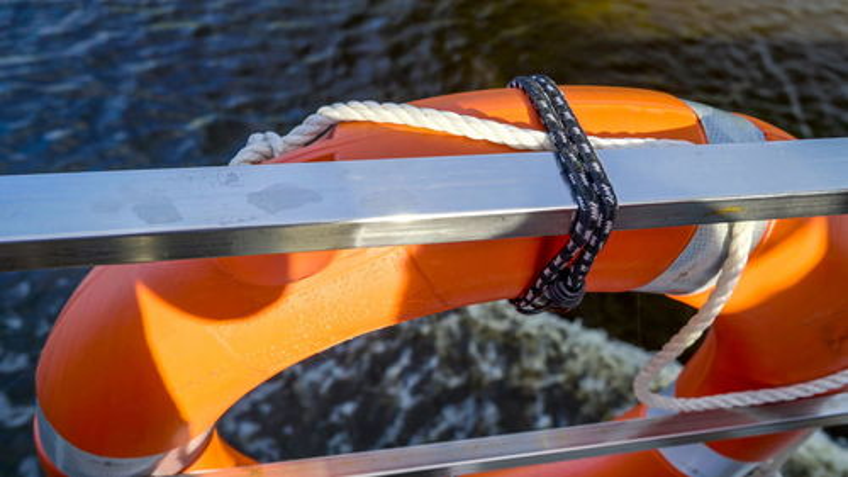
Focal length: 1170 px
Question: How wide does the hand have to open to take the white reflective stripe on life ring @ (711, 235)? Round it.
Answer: 5 centimetres

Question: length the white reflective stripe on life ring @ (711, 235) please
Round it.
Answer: 15 centimetres

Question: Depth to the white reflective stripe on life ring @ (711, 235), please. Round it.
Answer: 94 centimetres

